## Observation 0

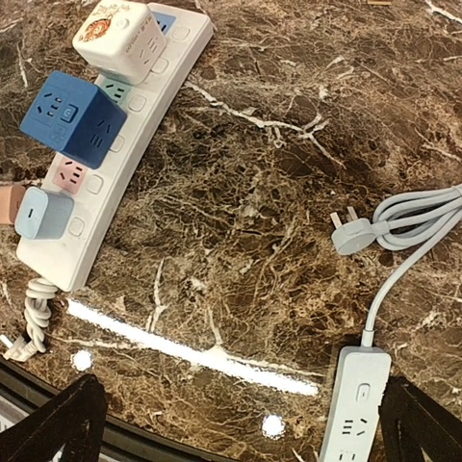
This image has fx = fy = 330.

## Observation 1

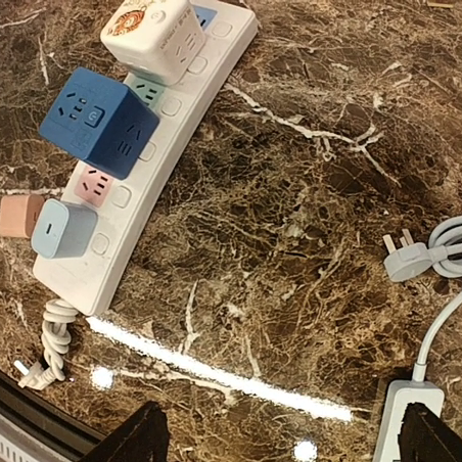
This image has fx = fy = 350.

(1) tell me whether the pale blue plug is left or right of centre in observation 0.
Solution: left
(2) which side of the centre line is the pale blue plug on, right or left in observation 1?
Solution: left
